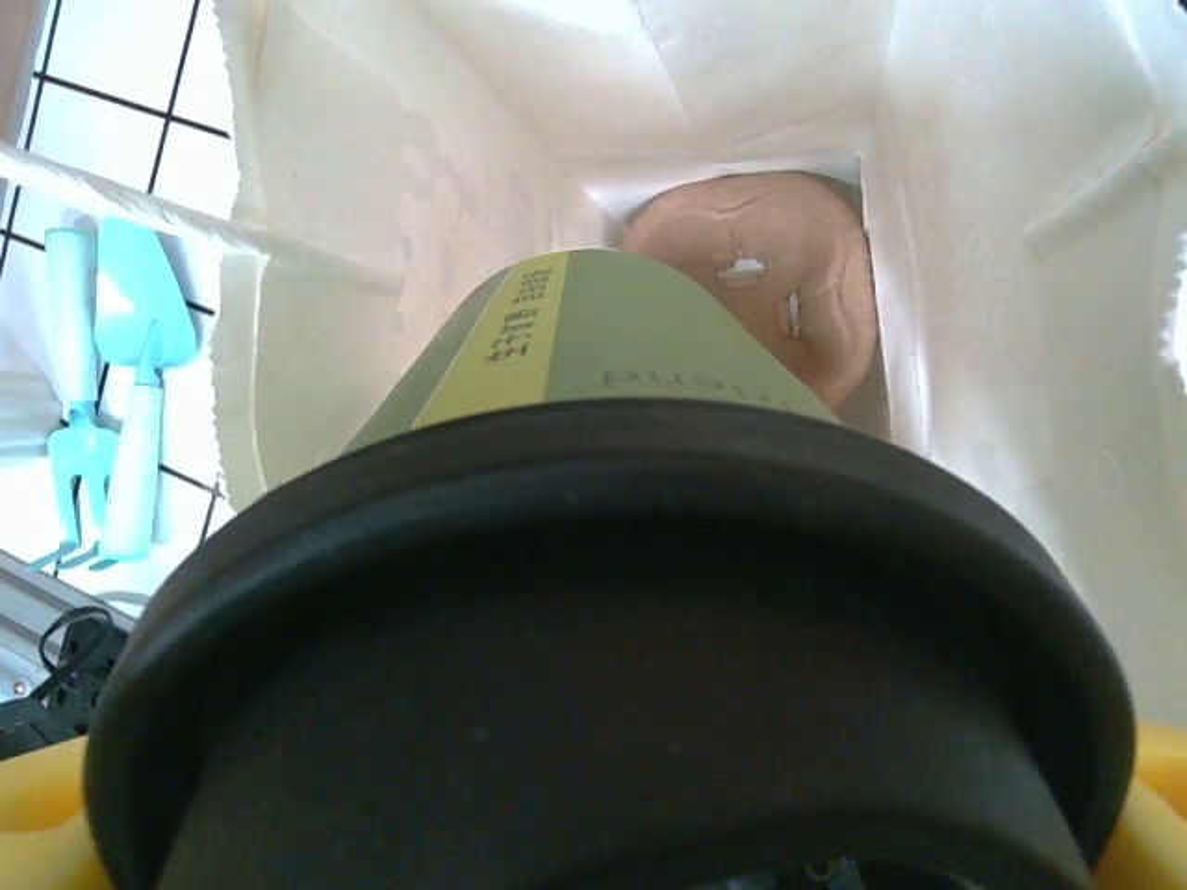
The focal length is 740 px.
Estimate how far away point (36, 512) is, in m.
0.470
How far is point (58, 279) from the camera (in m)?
0.431
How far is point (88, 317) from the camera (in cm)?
43.7
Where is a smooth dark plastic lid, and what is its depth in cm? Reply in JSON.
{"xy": [612, 605], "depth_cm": 5.3}
